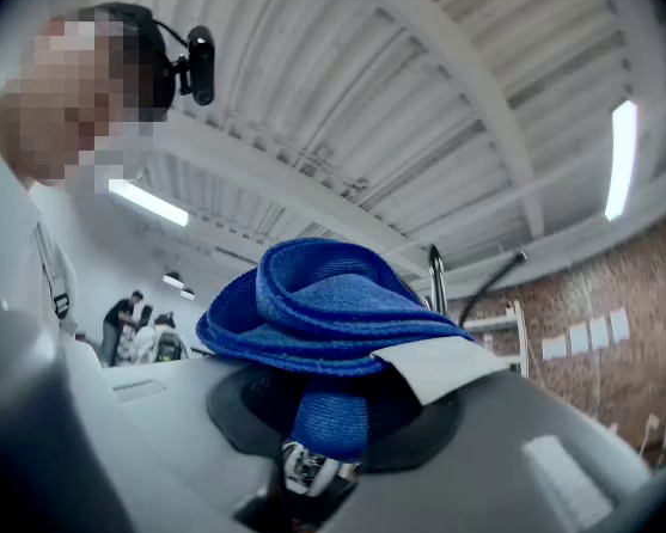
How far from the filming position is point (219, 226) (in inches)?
101.13

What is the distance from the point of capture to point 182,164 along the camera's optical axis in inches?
57.41

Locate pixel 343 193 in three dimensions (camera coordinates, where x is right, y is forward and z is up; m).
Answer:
(0.101, 1.666, 0.714)

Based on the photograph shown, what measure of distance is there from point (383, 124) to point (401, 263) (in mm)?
1551

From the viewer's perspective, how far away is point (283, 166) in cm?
140.3

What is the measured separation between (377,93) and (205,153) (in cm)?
128.2

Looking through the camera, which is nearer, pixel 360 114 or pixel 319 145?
pixel 360 114

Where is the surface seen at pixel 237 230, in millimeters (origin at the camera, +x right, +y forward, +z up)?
(-1490, 2609, 544)

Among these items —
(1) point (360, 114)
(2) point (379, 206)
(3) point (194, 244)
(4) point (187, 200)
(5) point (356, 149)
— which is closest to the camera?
(1) point (360, 114)

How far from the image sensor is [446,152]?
1.070m

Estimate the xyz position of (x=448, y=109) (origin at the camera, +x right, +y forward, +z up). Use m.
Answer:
(0.745, 0.784, 1.002)

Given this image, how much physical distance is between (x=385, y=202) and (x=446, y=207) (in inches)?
25.30

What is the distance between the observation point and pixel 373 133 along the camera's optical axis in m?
1.069

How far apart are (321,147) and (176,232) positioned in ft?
11.986

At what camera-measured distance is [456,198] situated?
1458 mm

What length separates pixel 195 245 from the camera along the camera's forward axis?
3.526 meters

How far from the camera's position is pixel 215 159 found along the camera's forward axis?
1.094 metres

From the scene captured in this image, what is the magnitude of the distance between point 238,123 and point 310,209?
929 mm

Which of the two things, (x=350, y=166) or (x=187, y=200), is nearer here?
(x=350, y=166)

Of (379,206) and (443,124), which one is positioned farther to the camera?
(379,206)

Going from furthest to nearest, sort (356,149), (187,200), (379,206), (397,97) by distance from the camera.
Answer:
(187,200)
(379,206)
(356,149)
(397,97)

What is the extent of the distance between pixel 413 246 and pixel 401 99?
5.586ft

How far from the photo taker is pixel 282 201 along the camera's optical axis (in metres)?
1.445
